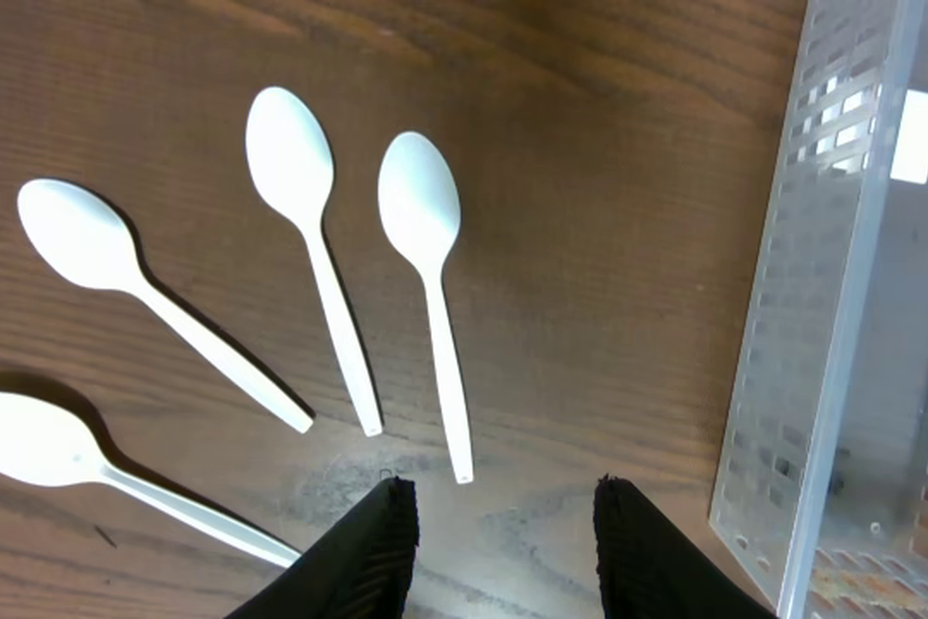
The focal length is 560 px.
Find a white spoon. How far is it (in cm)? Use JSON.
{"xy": [420, 203], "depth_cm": 26.6}
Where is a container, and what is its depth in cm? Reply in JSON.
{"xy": [879, 514], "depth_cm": 29.1}
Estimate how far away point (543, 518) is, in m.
0.28
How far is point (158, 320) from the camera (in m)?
0.26
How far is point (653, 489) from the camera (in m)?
0.28
